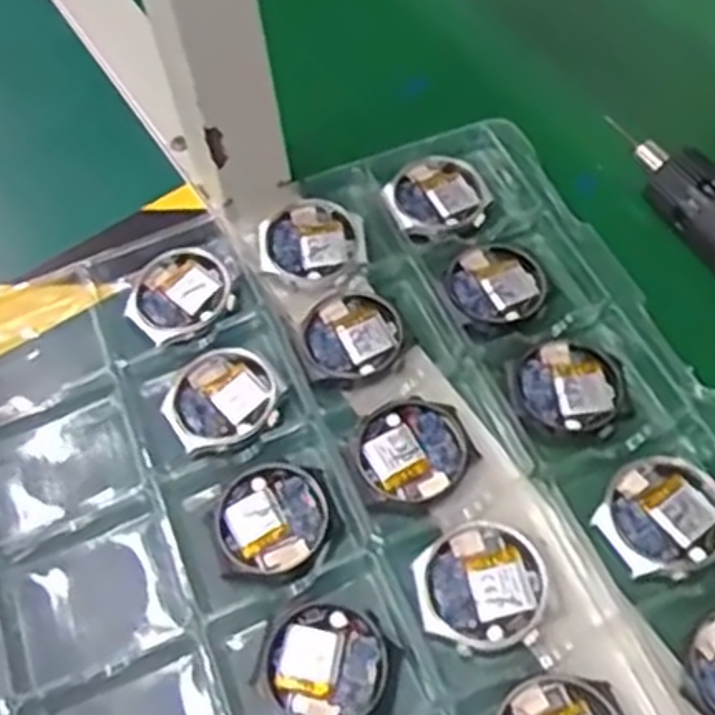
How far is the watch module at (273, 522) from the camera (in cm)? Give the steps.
Edges: (210, 520), (336, 520)
Actual size ~ 5.0 cm
Size in the image = 336 - 210 = 126 px
Focal length ~ 980 px
Distance from the camera = focal length * actual size / size in the image = 980 * 5.0 / 126 = 38.9 cm
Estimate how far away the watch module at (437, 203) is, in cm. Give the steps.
Edges: (383, 198), (492, 198)
Actual size ~ 5.4 cm
Size in the image = 492 - 383 = 109 px
Distance from the camera = focal length * actual size / size in the image = 980 * 5.4 / 109 = 48.6 cm
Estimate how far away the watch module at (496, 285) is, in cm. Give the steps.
Edges: (445, 285), (547, 285)
Actual size ~ 4.8 cm
Size in the image = 547 - 445 = 102 px
Distance from the camera = focal length * actual size / size in the image = 980 * 4.8 / 102 = 46.1 cm
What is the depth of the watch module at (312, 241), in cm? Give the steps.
Edges: (258, 241), (364, 241)
Actual size ~ 5.1 cm
Size in the image = 364 - 258 = 106 px
Distance from the camera = focal length * actual size / size in the image = 980 * 5.1 / 106 = 47.2 cm
